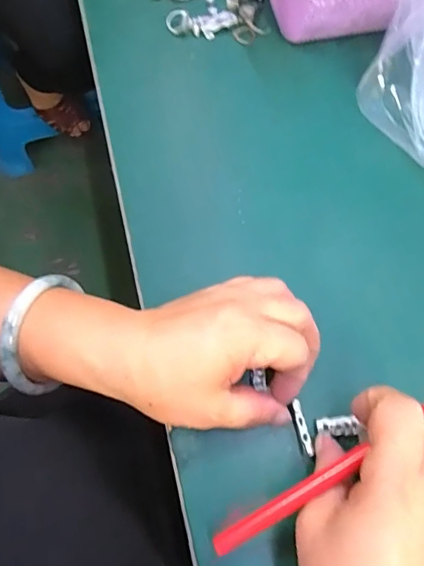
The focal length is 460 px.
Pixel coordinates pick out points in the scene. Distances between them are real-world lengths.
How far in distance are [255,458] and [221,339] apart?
3.53 inches

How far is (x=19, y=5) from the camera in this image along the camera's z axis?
72.4 cm

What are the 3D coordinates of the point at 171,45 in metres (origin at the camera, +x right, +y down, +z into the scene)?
(-0.035, -0.216, 0.388)

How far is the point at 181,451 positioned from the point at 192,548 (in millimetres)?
48

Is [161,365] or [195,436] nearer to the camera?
[161,365]

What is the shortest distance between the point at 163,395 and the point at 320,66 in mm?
318

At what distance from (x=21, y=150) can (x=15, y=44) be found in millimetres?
328

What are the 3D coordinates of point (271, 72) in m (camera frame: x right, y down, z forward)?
(0.056, -0.196, 0.397)

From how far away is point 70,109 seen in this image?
3.212 ft

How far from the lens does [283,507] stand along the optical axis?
24.0 cm

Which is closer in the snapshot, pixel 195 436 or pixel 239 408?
pixel 239 408

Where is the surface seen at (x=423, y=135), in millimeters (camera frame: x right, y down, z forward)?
(157, -111, 319)

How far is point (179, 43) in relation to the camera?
1.271ft

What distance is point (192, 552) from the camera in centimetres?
26.8

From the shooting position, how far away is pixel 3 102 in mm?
981

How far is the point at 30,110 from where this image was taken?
99.8 cm

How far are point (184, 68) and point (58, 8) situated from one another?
0.47 metres

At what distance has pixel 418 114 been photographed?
0.32 m

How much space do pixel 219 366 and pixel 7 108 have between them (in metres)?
0.99

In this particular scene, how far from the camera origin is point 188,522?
27.4cm
